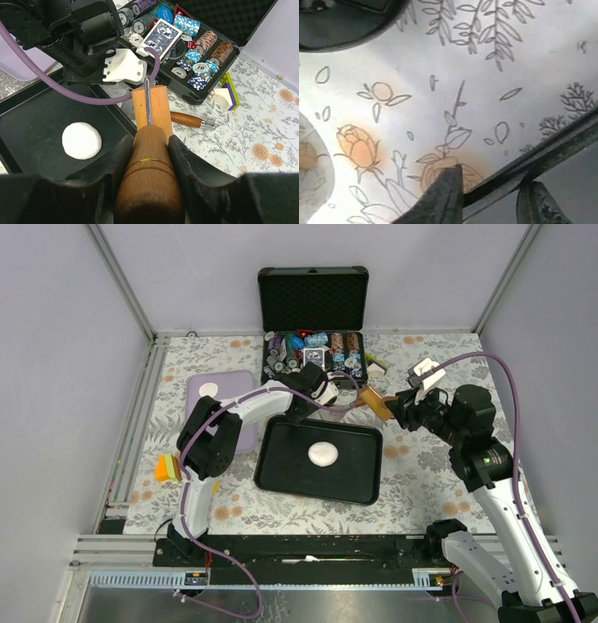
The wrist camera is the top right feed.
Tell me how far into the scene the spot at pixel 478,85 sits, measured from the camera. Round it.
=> 6 inches.
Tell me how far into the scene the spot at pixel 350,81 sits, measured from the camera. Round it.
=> 7 inches.
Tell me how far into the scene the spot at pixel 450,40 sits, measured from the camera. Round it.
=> 6 inches.
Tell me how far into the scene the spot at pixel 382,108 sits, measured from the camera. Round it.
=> 7 inches.
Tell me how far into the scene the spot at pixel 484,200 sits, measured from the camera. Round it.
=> 7 inches.
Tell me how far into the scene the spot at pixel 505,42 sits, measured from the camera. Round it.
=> 6 inches.
